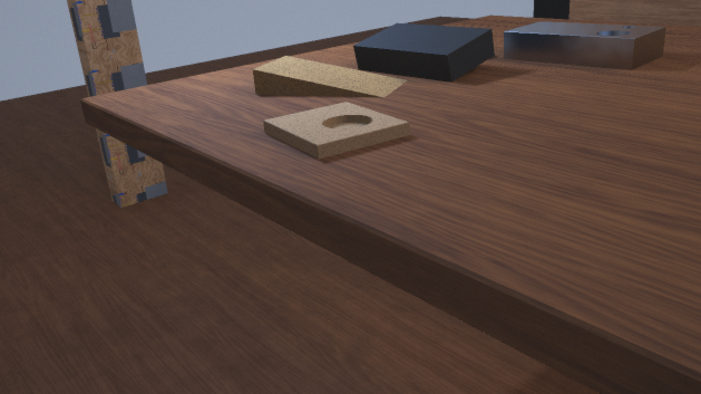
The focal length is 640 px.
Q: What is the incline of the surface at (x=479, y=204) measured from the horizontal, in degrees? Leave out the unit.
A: 0
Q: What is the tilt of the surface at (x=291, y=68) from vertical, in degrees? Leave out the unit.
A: 80
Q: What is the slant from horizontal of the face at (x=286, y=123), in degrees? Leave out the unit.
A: 1
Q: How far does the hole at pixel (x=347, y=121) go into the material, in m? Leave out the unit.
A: 0.007
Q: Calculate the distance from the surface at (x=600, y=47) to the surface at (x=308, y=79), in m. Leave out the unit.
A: 0.306
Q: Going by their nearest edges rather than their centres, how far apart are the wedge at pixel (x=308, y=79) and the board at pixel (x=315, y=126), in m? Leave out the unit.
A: 0.058
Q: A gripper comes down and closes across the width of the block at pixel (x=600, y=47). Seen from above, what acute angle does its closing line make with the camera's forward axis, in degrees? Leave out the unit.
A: 45
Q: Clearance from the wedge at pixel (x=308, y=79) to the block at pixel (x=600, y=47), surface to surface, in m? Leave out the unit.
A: 0.142
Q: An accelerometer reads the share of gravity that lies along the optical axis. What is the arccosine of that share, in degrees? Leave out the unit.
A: 68
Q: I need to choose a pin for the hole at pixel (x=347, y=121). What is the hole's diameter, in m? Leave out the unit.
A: 0.041
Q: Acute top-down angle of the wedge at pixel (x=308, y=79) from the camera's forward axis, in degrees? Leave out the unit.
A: 66
